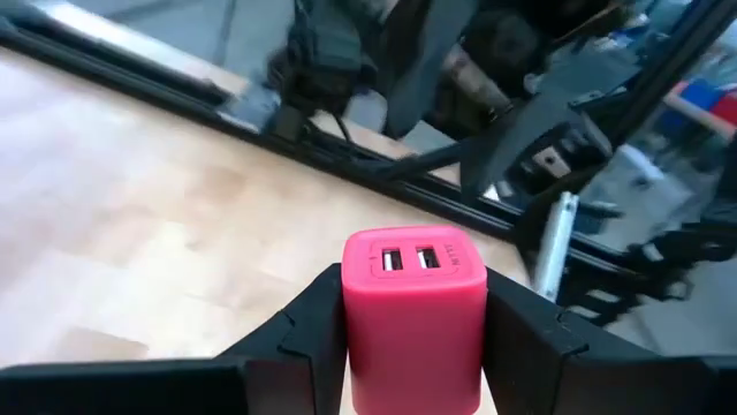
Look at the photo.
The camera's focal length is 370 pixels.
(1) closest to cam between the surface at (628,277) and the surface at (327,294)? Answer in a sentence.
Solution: The surface at (327,294) is the nearer one.
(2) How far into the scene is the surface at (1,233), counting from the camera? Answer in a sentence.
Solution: The surface at (1,233) sits about 26.5 cm away.
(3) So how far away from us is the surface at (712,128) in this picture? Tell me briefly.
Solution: Maybe 296.0 cm.
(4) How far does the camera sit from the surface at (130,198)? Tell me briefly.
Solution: About 33.2 cm.
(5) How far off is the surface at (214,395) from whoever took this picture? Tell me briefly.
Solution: 3.6 cm from the camera.
